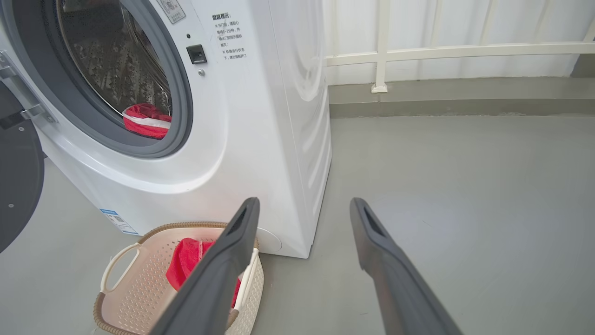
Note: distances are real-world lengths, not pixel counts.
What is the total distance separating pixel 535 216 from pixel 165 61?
36.03 inches

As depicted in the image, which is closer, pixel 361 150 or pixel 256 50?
pixel 256 50

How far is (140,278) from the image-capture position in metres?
0.523

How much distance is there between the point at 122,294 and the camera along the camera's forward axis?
18.83 inches

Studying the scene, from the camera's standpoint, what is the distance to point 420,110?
41.69 inches

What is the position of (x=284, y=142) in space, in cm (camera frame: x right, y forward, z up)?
(-1.9, 36.1, 6.9)

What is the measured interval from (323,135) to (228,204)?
374mm

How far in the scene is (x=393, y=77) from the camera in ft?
4.183

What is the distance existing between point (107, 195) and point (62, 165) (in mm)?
121

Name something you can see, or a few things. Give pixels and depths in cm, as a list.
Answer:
- white railing (441, 51): 104.1 cm

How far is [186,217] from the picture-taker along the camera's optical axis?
0.566 metres

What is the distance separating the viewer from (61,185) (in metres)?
1.098

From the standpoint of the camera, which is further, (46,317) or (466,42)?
(466,42)

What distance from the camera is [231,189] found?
1.472 ft

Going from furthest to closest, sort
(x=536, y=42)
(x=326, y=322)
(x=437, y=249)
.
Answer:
1. (x=536, y=42)
2. (x=437, y=249)
3. (x=326, y=322)

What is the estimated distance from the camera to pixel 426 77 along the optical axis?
48.60 inches

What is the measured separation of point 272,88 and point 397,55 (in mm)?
1083

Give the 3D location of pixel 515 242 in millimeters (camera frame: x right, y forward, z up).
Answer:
(548, 546, -141)
